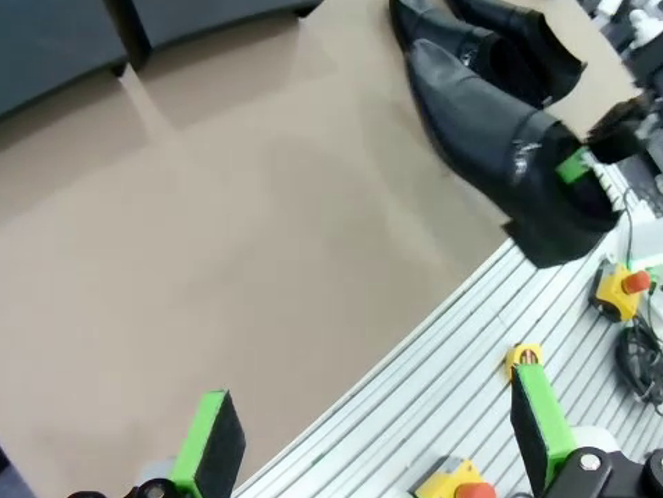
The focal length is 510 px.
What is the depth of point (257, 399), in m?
0.424
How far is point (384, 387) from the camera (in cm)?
63.4
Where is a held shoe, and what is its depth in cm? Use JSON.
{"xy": [498, 148], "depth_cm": 45.5}
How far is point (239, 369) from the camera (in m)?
0.425
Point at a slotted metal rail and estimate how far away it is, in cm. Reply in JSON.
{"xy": [477, 365], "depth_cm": 70.8}
